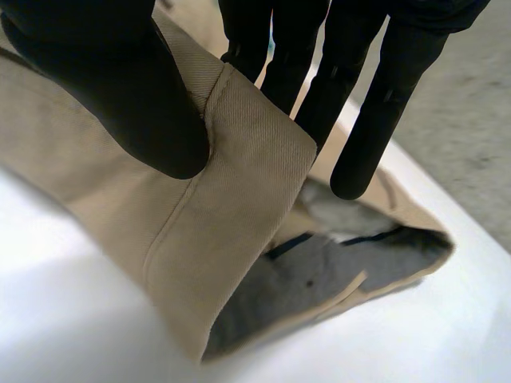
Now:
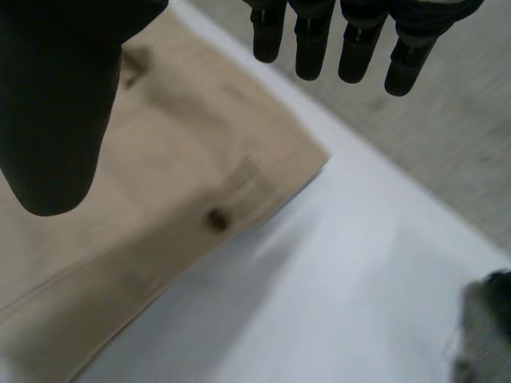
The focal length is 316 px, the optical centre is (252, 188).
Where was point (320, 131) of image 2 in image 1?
[406, 178]
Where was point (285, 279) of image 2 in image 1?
[343, 318]
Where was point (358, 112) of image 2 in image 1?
[453, 168]
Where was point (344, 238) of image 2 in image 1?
[425, 296]
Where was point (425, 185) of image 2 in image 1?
out of view
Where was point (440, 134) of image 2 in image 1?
out of view
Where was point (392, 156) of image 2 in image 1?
[490, 226]
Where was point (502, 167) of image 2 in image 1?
out of view
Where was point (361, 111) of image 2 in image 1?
[457, 168]
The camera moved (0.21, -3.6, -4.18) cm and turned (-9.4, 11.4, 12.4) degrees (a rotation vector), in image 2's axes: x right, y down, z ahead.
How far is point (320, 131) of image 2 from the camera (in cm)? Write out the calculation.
In image 1: (406, 178)
Lens distortion: small
Without the rotation = (406, 178) rotated by (9.4, -11.4, -12.4) degrees = (327, 103)
Disparity in y = 103 - 131 = -28 px
Pixels from centre = 103 - 188 = -85 px
Depth = (focal length · move down - pixels from centre · move ahead) / disparity = (316 · (-3.6) - (-85) · (-4.18)) / (-28) = (-1137.6 - 355.3) / (-28) = -1492.9 / (-28) = 53.3 cm
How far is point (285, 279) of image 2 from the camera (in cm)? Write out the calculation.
In image 1: (343, 318)
Lens distortion: small
Without the rotation = (343, 318) rotated by (9.4, -11.4, -12.4) degrees = (293, 243)
Disparity in y = 243 - 279 = -36 px
Pixels from centre = 243 - 188 = 55 px
Depth = (focal length · move down - pixels from centre · move ahead) / disparity = (316 · (-3.6) - 55 · (-4.18)) / (-36) = (-1137.6 - (-229.9)) / (-36) = -907.7 / (-36) = 25.2 cm
